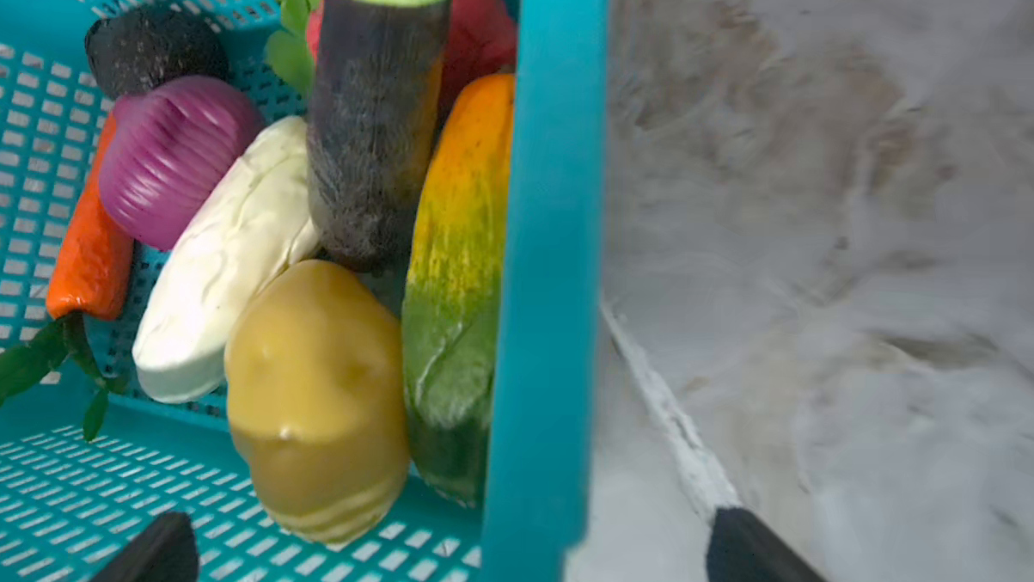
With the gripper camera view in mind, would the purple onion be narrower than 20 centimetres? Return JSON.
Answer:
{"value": true}
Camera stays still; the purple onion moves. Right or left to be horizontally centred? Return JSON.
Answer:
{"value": "right"}
